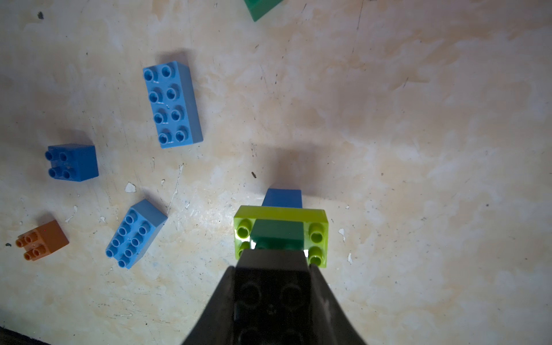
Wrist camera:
Input: The black brick near (270, 286) and the dark green brick near (276, 231): which one is nearer to the camera?
A. the black brick B. the dark green brick
Output: A
Input: how far away is the bottom blue brick near (281, 197) from the camera in this shot
A. 33 cm B. 17 cm
Output: B
Input: What's the z-distance of the spot at pixel (463, 144) from the camera?
A. 10 cm B. 25 cm C. 16 cm D. 6 cm
Output: C
Input: Find the real distance, not the image one, between the black brick near (270, 286) and the dark green brick near (276, 231).
A. 39 cm B. 18 cm C. 4 cm D. 9 cm
Output: C
Input: Which sits closer to the camera, the spot at pixel (339, 192) or the spot at pixel (83, 299), in this frame?
A. the spot at pixel (339, 192) B. the spot at pixel (83, 299)
Output: A
Input: What depth does the camera see the spot at pixel (157, 76) at?
A. 10 cm B. 16 cm
Output: B
